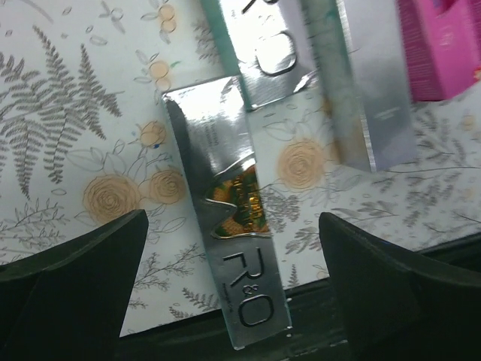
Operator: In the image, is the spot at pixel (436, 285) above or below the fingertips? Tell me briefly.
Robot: In the image, the spot at pixel (436, 285) is below the fingertips.
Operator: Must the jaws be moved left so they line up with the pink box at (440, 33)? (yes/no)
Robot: no
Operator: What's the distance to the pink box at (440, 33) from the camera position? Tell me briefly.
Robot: 200 mm, roughly.
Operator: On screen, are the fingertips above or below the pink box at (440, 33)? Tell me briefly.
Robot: In the photo, the fingertips are below the pink box at (440, 33).
